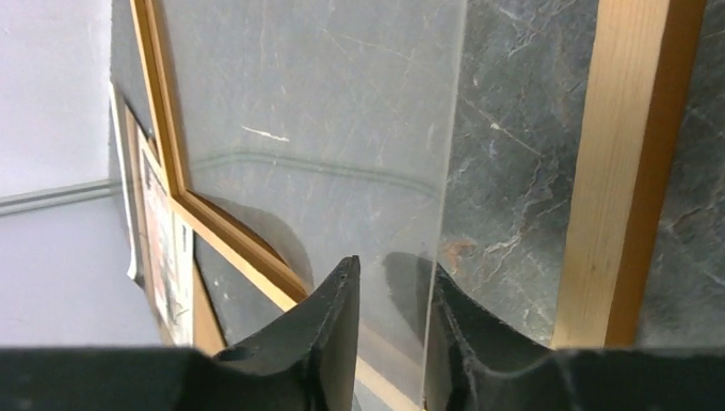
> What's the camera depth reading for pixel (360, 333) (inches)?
10.1 inches
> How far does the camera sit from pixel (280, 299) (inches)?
11.8 inches
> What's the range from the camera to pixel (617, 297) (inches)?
4.7 inches
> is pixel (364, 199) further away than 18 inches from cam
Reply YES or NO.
NO
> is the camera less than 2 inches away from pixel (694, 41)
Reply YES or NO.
NO
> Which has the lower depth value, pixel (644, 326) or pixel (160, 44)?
pixel (644, 326)
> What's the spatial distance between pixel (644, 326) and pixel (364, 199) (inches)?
5.2 inches
